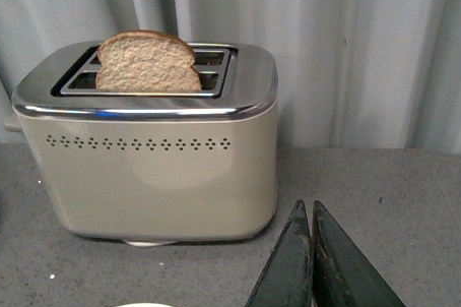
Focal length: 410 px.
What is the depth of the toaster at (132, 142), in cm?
38.7
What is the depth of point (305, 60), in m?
0.55
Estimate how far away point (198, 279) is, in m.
0.41
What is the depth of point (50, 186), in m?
0.41
